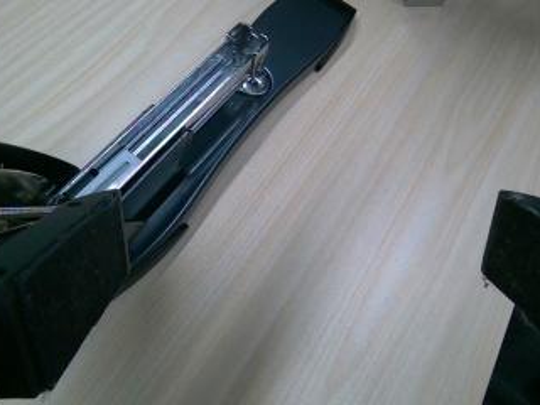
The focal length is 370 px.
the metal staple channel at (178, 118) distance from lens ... 6.3 in
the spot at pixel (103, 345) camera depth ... 6.3 in
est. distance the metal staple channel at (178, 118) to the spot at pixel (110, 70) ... 3.4 in
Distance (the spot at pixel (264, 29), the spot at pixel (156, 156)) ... 4.7 in
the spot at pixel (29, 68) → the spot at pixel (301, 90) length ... 6.1 in
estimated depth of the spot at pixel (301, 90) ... 8.9 in
